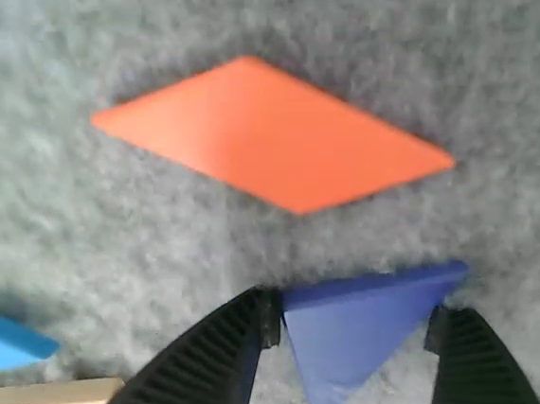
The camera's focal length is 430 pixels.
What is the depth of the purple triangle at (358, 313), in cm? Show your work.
Actual span ≈ 2.7 cm
Endpoints: (325, 282), (395, 349)
Span in the image = sqrt((395 - 325)^2 + (349 - 282)^2) = 97 px
Distance = focal length * actual span / span in the image = 430 * 2.7 / 97 = 12.0 cm
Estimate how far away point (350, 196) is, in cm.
9.7
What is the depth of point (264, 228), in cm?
10.7
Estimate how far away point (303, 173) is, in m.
0.094
